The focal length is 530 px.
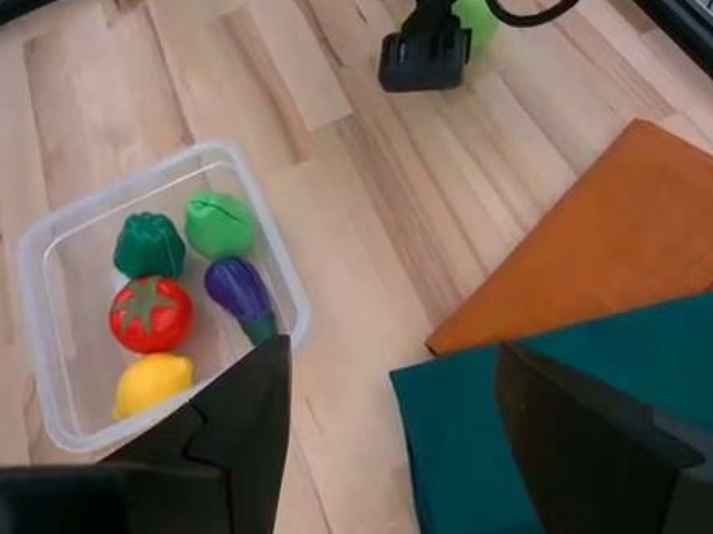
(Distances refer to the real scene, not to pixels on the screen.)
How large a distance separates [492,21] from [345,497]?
0.38 metres

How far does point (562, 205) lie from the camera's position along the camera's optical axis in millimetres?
374

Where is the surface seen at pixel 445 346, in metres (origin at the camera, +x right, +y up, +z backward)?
(0.057, -0.051, -0.339)

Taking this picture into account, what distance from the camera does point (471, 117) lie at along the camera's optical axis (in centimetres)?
42.8

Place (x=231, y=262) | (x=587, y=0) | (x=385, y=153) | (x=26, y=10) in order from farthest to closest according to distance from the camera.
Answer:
(x=26, y=10) → (x=587, y=0) → (x=385, y=153) → (x=231, y=262)

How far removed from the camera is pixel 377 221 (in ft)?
1.31

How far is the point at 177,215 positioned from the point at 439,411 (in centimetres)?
24.9

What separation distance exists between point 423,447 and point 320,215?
0.620 ft

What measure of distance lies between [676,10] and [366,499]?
43.8 centimetres

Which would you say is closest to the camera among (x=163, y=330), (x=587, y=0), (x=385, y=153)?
(x=163, y=330)

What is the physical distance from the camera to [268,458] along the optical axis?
0.08 metres

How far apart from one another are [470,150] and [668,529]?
0.38 meters

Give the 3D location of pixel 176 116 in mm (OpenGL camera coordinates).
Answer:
(-162, 136, -471)

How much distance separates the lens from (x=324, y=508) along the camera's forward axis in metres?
0.32

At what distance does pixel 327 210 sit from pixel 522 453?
0.33 m

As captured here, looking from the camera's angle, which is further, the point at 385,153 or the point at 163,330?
the point at 385,153

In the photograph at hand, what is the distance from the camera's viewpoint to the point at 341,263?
0.39 meters

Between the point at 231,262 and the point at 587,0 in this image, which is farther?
the point at 587,0

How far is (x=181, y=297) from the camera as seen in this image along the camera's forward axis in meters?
0.35

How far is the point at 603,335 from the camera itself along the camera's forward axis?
12.92 inches

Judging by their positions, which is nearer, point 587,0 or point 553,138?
point 553,138

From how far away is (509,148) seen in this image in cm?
41.1

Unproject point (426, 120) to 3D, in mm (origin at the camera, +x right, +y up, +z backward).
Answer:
(56, 118, -432)
